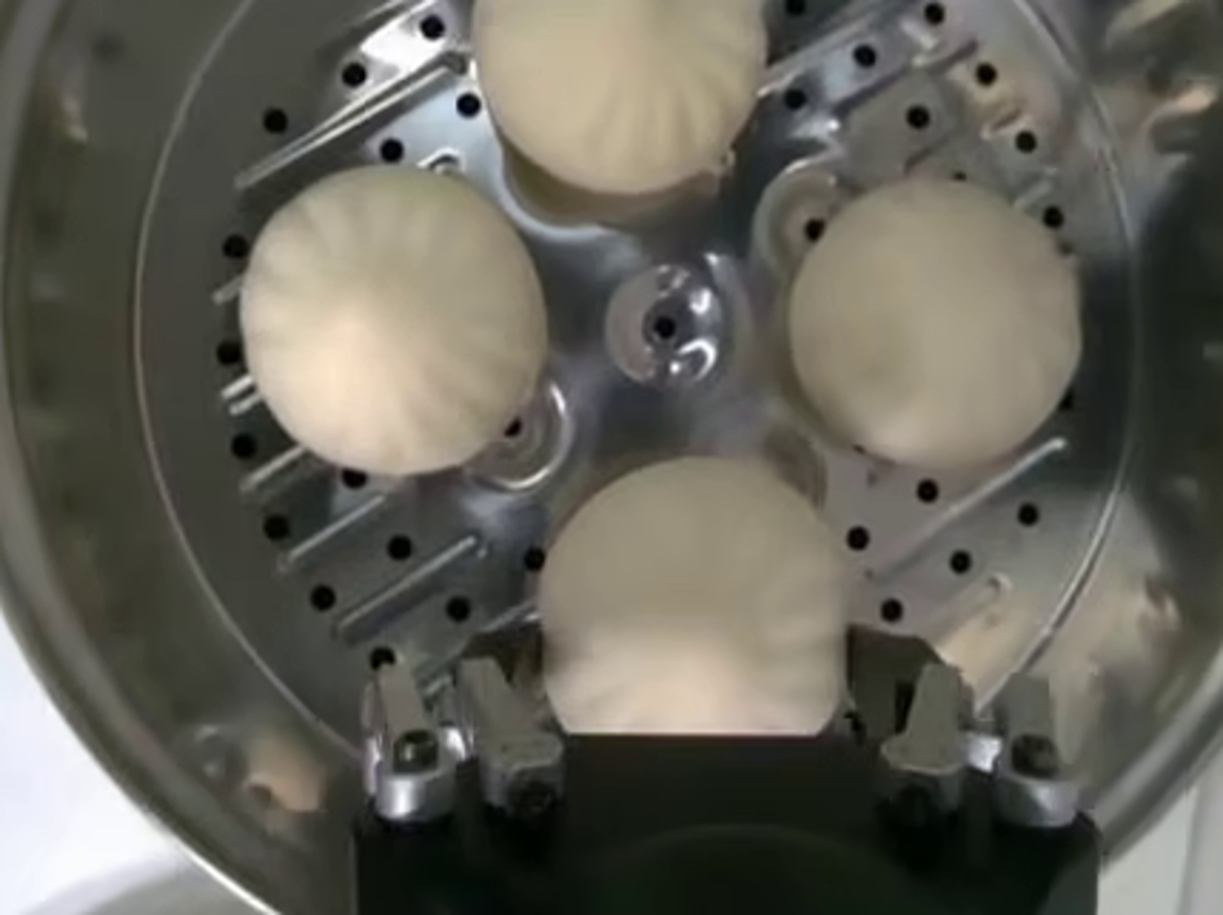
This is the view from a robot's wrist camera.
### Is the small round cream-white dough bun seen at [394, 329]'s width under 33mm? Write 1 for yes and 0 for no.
0

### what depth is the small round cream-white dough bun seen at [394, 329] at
Close to 22.0cm.

